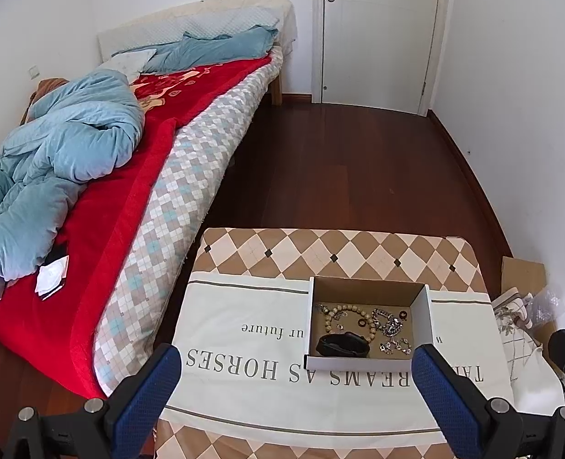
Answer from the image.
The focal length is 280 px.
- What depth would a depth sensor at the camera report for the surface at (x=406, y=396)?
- about 12.9 in
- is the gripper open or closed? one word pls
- Open
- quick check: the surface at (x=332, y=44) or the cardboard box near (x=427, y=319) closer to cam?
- the cardboard box near (x=427, y=319)
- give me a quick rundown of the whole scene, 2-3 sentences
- It's a bedroom with a dark wood floor, a white door at the back and an unmade bed on the left with red and blue bedding. In front is a table with a diamond-patterned cloth, holding a small open box of jewelry. Some bags and cardboard are on the floor at the right.
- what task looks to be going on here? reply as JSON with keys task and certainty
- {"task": "picking up or sorting jewelry from a small open box on a table", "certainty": "medium"}
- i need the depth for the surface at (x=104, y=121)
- about 24.3 in
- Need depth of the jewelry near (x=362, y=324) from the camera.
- about 16.3 in
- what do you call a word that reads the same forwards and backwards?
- A palindrome
